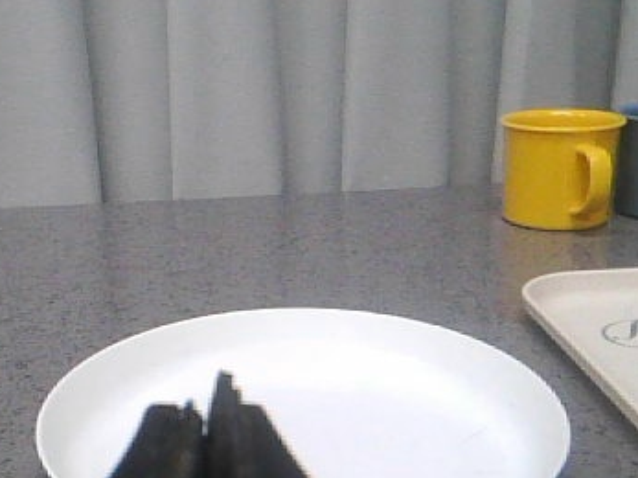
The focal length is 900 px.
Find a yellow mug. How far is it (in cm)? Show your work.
Pixel: (561, 147)
Endpoints: (506, 169), (613, 169)
Size in the image = 613 − 506 = 107 px
Real size ≈ 6.8 cm
Depth = focal length × real size ÷ size in the image = 900 × 6.8 ÷ 107 = 57.2 cm
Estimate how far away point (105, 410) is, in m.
0.359
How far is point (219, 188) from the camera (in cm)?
72.1
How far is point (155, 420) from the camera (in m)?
0.117
